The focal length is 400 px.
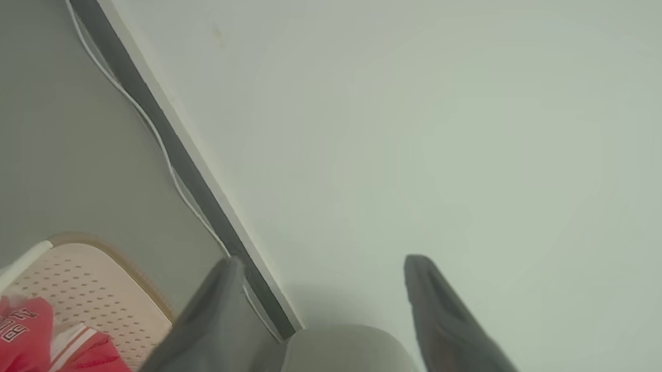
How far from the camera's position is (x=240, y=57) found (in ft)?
2.321

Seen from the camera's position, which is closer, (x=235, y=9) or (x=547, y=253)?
(x=235, y=9)

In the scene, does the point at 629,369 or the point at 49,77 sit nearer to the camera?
the point at 49,77

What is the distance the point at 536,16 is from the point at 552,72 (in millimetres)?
89

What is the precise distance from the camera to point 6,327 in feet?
1.183

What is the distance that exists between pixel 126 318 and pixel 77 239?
0.141 metres

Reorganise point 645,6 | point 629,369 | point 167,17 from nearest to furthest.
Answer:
1. point 645,6
2. point 167,17
3. point 629,369

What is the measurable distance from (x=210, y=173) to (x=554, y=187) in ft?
2.124

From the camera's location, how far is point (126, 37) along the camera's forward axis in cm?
70.8

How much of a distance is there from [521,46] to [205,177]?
597 mm

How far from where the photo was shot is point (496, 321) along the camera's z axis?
87.8 centimetres

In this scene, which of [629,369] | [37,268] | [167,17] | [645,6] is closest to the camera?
[37,268]

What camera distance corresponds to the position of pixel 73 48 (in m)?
0.672

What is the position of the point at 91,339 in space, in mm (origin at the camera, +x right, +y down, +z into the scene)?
(-299, 190, 477)

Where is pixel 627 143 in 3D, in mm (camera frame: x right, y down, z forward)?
(495, -71, 668)

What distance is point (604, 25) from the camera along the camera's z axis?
60.2 cm

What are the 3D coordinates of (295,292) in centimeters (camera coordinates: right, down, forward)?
(-8.4, 25.6, 94.9)

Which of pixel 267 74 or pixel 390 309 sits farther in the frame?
pixel 390 309

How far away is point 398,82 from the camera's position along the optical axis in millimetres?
686

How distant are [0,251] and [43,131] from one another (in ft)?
0.620

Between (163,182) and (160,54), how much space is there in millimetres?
226

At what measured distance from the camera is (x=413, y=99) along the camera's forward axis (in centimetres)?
69.5

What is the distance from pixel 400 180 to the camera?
76.5 cm
